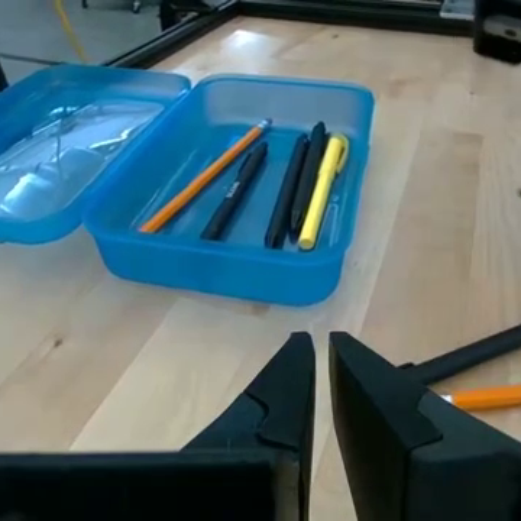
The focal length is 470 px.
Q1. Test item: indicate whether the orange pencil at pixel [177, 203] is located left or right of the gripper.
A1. left

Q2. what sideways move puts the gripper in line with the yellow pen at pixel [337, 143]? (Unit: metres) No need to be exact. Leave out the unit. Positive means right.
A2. 0.03

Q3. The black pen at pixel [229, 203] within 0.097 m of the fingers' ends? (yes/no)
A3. No.

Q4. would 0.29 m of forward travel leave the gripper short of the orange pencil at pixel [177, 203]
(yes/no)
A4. No.

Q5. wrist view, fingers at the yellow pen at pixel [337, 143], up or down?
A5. up

